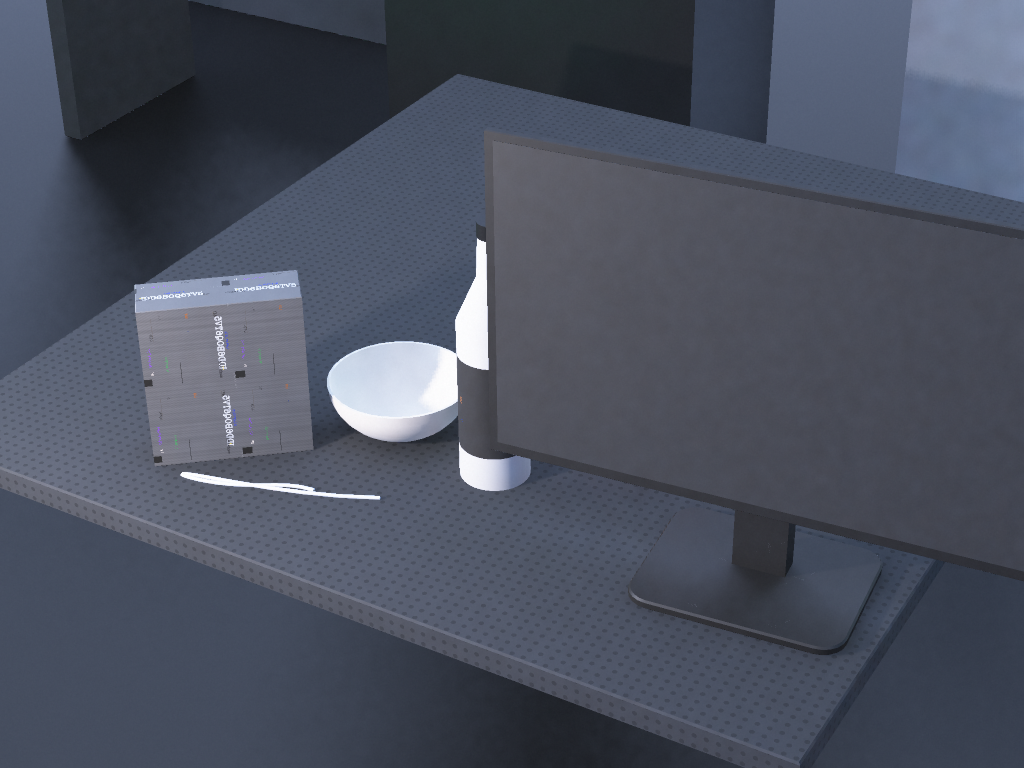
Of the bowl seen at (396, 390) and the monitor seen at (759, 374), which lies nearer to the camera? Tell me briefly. The monitor, I think.
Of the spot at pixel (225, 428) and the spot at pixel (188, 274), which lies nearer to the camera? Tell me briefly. The spot at pixel (225, 428), I think.
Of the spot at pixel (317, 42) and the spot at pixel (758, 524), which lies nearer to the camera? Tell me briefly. The spot at pixel (758, 524), I think.
